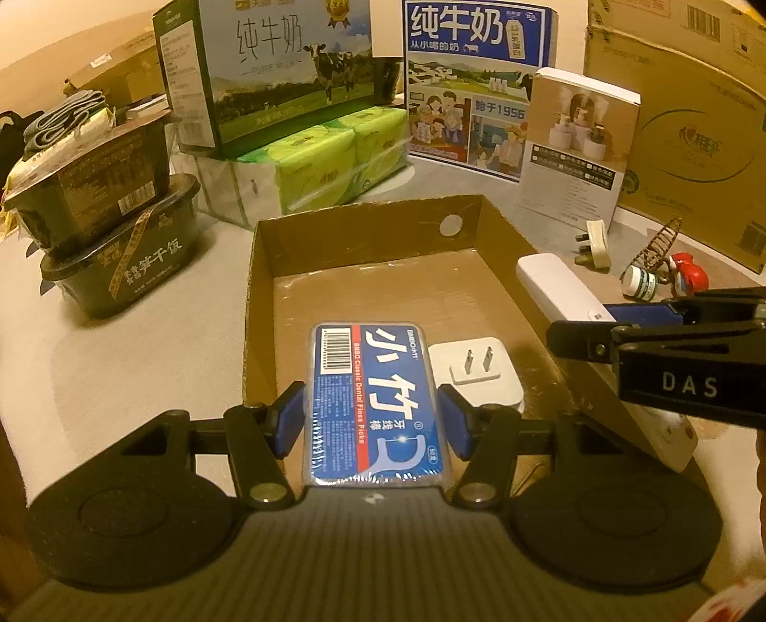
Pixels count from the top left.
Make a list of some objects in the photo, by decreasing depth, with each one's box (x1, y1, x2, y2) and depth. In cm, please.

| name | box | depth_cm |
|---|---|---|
| large brown cardboard box | [69, 25, 165, 108] | 73.0 |
| green milk carton box | [326, 107, 409, 196] | 44.5 |
| blue milk carton box | [403, 0, 558, 181] | 41.9 |
| green tissue pack | [171, 107, 409, 229] | 38.4 |
| green milk carton box | [237, 125, 356, 214] | 35.8 |
| open cardboard box | [243, 196, 651, 453] | 33.8 |
| white plug adapter | [574, 220, 611, 269] | 31.7 |
| black plastic food container | [41, 174, 200, 318] | 30.3 |
| green milk carton box | [154, 0, 377, 158] | 30.2 |
| white power adapter | [428, 337, 524, 412] | 21.1 |

